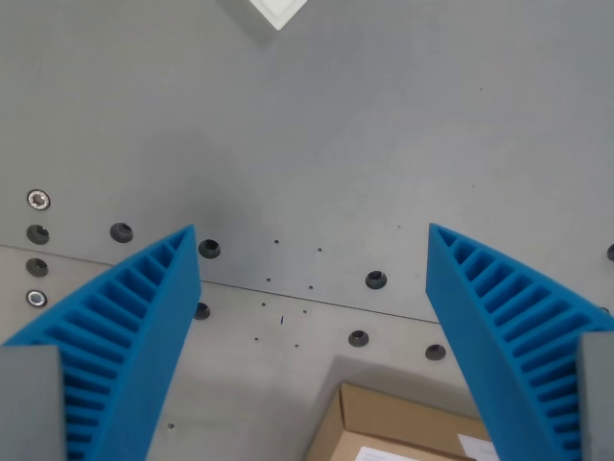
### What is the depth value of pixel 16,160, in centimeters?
about 43.7 cm

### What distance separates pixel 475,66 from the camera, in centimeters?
about 41.1 cm

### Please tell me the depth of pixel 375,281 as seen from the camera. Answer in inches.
about 19.2 in

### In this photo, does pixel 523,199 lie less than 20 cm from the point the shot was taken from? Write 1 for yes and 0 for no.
0

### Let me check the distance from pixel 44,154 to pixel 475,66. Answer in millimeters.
about 320 mm

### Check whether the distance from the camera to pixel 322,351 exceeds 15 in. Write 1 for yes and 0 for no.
1

